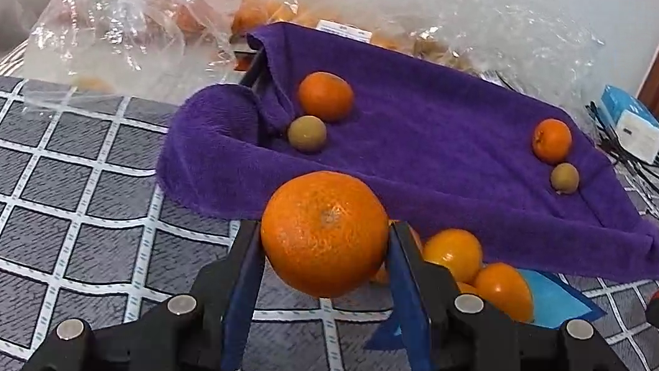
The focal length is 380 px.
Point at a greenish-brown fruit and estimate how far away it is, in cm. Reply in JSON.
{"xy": [306, 134], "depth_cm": 23.6}
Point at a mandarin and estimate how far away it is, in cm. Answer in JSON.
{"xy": [324, 233], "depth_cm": 10.2}
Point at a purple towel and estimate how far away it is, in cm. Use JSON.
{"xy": [424, 162], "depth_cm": 27.0}
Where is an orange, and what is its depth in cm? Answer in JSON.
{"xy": [324, 95], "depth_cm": 26.8}
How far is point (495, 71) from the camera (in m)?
0.396
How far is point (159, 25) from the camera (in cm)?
28.2
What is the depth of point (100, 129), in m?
0.210
